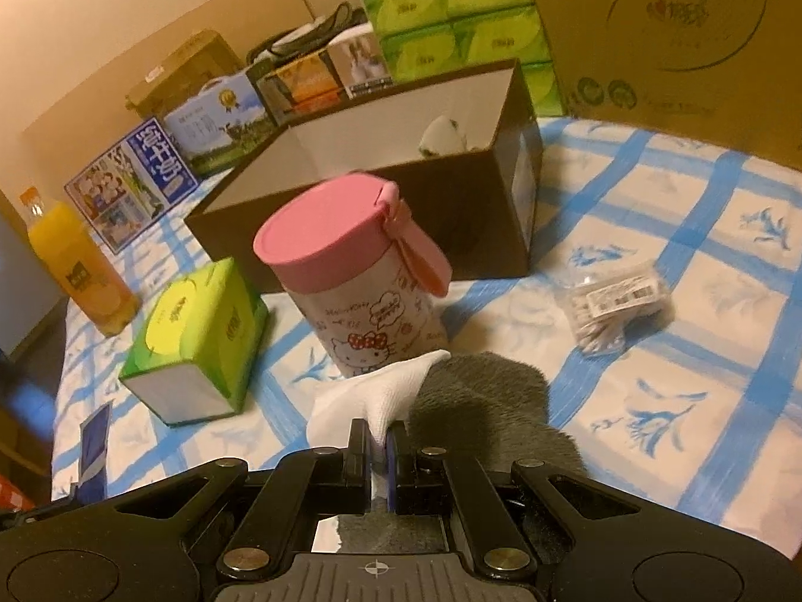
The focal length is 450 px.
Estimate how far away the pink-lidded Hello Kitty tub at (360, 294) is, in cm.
28.3
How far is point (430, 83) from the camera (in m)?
0.48
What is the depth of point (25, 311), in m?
2.34
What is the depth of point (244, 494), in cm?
9.1
